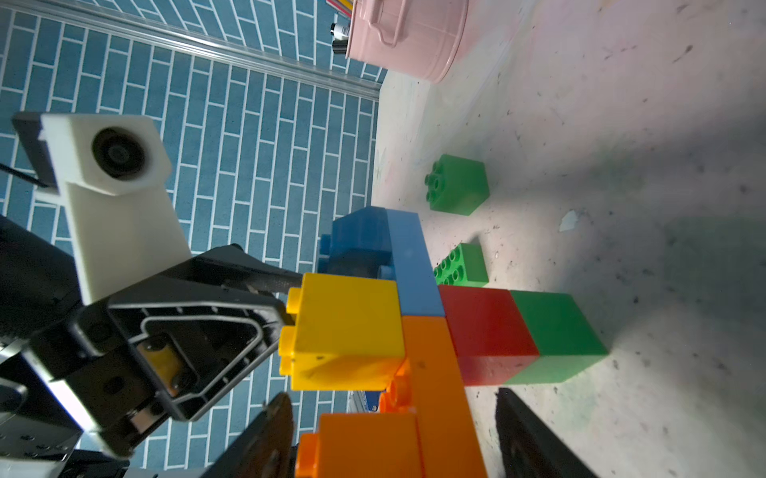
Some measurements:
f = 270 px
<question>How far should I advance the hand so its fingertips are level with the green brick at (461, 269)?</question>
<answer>Estimated 0.120 m.</answer>
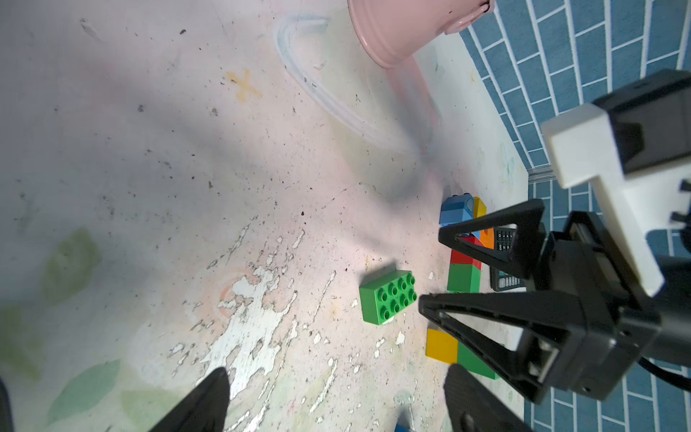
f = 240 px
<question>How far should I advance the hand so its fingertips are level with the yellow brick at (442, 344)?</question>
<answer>Estimated 0.142 m.</answer>
